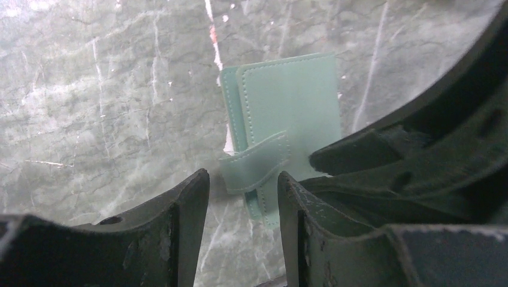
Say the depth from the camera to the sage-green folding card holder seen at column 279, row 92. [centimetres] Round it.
The distance between the lens and the sage-green folding card holder is 16 centimetres.
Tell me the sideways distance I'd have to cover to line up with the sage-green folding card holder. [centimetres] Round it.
To be in line with the sage-green folding card holder, the fingertips should slide 2 centimetres right.
